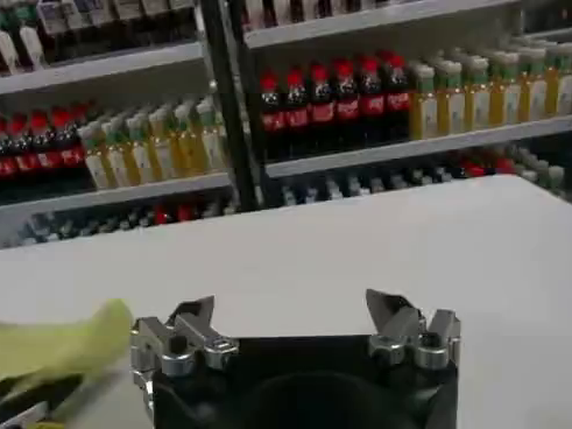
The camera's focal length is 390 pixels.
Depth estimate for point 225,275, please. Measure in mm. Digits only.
473

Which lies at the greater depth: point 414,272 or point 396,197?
point 396,197

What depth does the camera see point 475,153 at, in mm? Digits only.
1248

